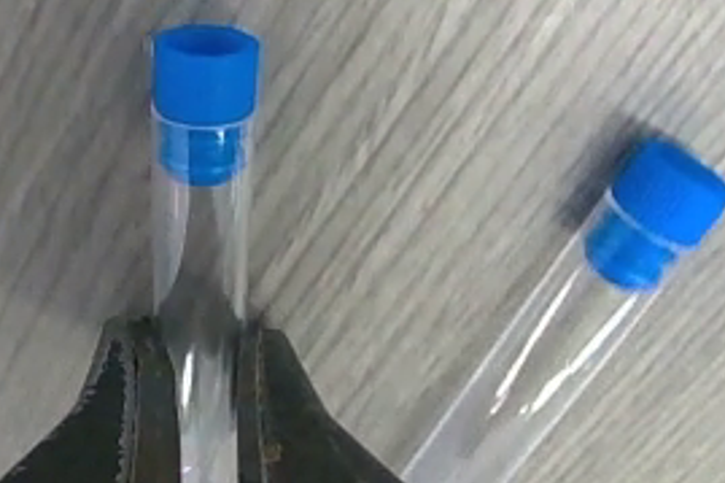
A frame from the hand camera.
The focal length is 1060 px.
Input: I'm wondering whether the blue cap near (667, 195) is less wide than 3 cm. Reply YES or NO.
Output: YES
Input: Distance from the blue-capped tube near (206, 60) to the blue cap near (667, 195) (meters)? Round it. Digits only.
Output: 0.06
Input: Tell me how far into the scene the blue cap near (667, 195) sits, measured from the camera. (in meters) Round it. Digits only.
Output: 0.13
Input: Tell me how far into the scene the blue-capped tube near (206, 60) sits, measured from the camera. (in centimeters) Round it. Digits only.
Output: 12
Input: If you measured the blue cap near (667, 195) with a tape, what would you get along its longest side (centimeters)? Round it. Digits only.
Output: 2
